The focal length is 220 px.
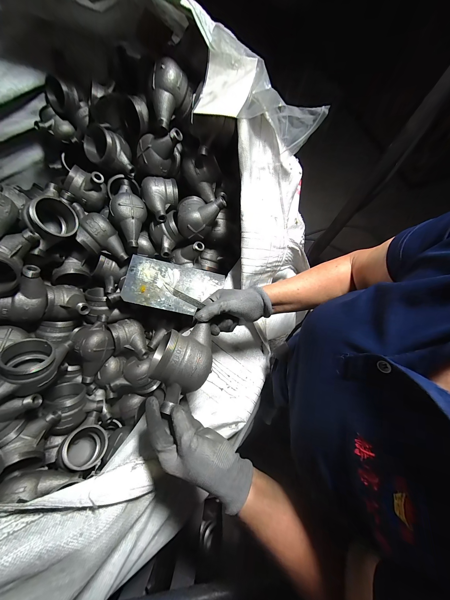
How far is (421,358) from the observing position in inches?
6.60

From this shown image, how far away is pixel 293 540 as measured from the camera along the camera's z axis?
24.4 centimetres

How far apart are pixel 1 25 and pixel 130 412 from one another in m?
0.90

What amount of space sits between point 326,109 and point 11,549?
2.380 feet

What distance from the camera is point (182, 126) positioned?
1.618ft

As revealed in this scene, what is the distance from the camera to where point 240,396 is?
45.4 cm

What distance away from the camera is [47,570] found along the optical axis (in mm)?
244

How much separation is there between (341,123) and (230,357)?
1.14 m

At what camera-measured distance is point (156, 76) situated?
0.41 meters

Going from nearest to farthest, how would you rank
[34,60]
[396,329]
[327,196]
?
[396,329] → [34,60] → [327,196]

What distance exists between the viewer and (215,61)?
0.38 m

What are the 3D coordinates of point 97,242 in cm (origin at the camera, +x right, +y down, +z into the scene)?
(-29.3, -13.3, 49.6)

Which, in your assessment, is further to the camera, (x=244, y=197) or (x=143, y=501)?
(x=244, y=197)

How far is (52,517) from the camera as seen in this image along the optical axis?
26.1 cm

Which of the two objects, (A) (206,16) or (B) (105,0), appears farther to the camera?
(B) (105,0)

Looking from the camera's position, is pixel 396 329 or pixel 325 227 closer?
pixel 396 329

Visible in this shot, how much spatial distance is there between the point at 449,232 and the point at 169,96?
51.2 centimetres

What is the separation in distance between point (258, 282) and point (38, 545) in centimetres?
51.5

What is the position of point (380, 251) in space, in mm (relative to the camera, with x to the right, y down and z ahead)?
(225, -70, 312)

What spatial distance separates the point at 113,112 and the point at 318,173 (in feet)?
3.95

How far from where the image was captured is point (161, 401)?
1.059ft

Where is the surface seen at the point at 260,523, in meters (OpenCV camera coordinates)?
(0.041, 0.258, 0.248)

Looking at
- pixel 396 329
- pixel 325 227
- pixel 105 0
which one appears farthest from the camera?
pixel 325 227
